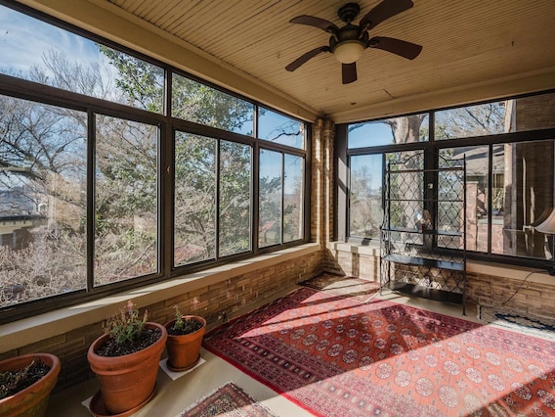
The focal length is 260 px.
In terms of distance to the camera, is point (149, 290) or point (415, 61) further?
point (415, 61)

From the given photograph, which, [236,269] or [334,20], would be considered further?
[236,269]

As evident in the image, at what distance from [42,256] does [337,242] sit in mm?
4397

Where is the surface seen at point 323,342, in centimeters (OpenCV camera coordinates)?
(50, 142, 281)

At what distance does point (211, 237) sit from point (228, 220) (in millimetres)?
343

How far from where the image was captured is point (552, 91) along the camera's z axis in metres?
3.45

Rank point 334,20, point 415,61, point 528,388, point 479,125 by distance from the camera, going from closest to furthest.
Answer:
point 528,388
point 334,20
point 415,61
point 479,125

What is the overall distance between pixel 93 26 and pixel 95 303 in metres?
2.45

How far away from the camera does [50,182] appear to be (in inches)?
90.0

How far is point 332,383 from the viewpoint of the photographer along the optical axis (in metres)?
2.20

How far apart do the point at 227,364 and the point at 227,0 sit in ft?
10.8

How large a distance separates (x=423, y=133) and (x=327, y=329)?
351 cm

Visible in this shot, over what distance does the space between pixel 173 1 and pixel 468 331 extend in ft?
14.9

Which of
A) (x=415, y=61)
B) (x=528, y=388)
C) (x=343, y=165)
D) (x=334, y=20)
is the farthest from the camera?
(x=343, y=165)

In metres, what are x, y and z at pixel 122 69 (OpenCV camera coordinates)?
(-1.55, -1.40, 2.71)

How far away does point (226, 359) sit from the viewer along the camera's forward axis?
8.31 feet

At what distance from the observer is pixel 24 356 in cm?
188

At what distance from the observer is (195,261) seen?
11.0ft

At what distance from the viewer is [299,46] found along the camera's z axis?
119 inches

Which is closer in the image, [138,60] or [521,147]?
[138,60]

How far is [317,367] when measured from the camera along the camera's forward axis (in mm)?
2404

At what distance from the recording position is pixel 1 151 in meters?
2.07

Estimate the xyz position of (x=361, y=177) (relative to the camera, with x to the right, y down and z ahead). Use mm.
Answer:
(1635, -598, 5109)
